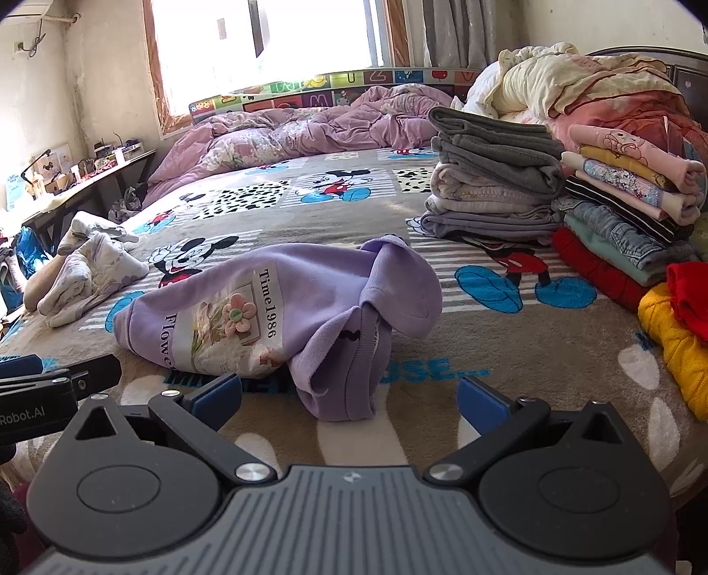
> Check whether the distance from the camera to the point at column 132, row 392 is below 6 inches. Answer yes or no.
no
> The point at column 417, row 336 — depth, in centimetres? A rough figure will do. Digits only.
32
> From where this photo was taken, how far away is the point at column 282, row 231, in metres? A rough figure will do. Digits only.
0.67
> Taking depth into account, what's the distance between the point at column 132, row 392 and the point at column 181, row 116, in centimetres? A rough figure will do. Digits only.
197
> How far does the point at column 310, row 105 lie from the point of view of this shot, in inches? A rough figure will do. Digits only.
64
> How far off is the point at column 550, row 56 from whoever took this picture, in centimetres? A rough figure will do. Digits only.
53
